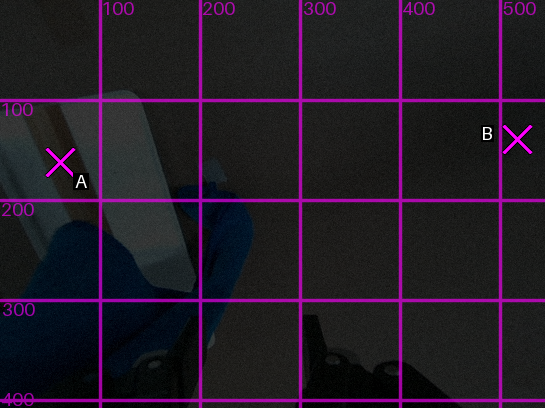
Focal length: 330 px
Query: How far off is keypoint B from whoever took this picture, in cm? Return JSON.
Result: {"answer_cm": 34.8}
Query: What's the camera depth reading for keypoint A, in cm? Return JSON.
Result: {"answer_cm": 14.2}
